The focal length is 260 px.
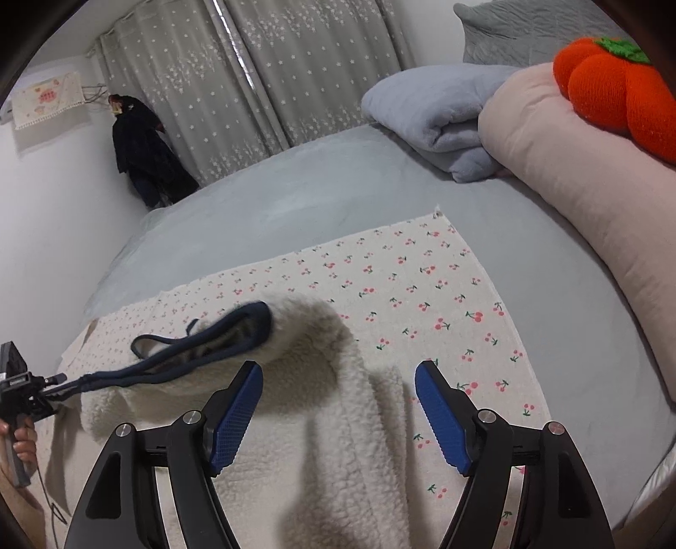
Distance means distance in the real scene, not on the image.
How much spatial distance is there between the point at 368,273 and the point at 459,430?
273 mm

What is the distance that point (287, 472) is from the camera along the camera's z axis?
16.4cm

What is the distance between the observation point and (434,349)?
0.231 meters

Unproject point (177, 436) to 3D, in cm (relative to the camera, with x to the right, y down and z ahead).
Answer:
(-5.1, 4.2, 6.1)

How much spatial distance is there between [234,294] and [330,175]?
17.23 inches

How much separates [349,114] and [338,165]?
1.564m

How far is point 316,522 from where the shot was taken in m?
0.128

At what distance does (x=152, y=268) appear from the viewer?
64.8 cm

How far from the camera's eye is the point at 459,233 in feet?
1.084

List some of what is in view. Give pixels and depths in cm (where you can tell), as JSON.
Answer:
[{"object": "grey sheet", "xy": [296, 190], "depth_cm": 63.8}, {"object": "navy hem", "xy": [203, 351], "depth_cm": 13.8}, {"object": "jacket", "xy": [330, 422], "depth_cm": 17.1}, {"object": "pink pillow", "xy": [592, 199]}, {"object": "folded lavender blanket", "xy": [435, 114], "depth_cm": 40.6}]

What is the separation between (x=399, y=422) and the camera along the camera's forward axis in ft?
0.589

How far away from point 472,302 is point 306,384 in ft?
0.603

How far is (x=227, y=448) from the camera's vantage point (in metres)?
0.071

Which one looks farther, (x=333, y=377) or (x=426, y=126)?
(x=426, y=126)

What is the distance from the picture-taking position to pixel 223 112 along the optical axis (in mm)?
1546

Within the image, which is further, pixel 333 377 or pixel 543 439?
pixel 333 377

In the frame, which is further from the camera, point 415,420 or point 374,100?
point 374,100

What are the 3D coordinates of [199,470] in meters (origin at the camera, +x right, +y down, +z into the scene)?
(-0.037, 0.045, 0.051)
